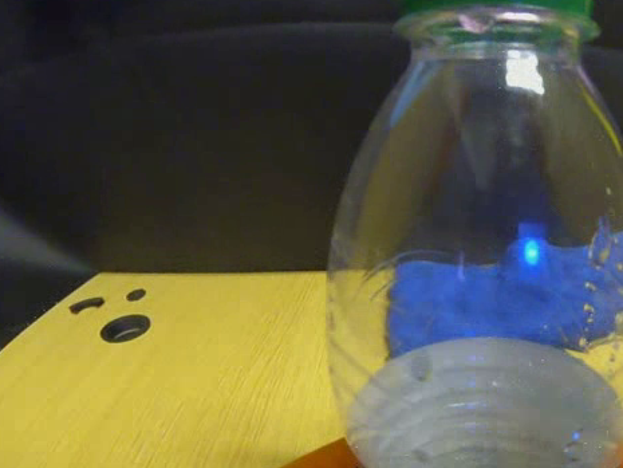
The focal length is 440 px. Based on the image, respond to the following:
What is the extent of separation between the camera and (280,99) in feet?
1.253

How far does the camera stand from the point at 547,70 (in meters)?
0.057

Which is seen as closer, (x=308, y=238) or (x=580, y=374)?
(x=580, y=374)

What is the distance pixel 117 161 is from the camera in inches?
17.05

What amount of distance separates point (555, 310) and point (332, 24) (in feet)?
1.189

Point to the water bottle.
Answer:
(492, 280)

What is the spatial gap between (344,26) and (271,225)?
0.230 meters

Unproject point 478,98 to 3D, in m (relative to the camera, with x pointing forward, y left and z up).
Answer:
(0.060, -0.025, 0.024)

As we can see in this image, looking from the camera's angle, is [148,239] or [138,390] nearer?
[138,390]

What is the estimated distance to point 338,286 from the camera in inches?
3.09

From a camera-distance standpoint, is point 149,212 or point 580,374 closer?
point 580,374

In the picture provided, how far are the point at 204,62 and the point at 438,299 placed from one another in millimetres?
387

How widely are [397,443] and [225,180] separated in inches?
15.15

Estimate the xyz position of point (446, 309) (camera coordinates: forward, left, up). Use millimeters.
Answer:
(63, -21, -13)

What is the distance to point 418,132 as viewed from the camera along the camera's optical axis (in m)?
0.065

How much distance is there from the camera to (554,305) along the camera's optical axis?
2.25 inches

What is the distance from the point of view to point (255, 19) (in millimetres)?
349

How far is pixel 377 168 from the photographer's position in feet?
0.233
